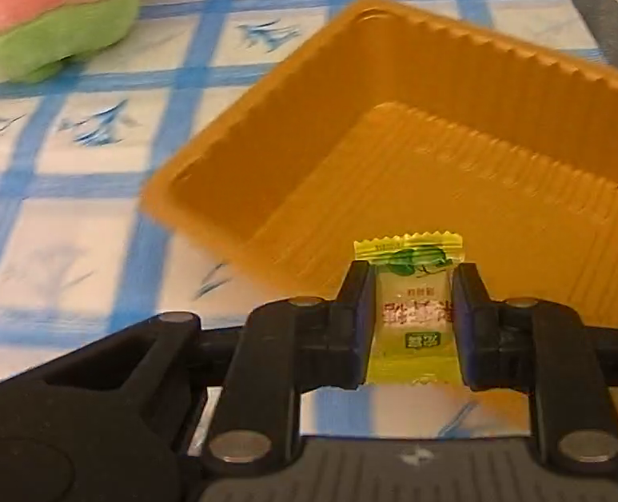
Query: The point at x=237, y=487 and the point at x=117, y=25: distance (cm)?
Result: 47.3cm
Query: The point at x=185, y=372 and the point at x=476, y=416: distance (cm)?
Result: 20.5cm
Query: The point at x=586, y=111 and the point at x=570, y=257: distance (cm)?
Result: 8.8cm
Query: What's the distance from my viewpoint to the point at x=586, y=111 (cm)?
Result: 31.4cm
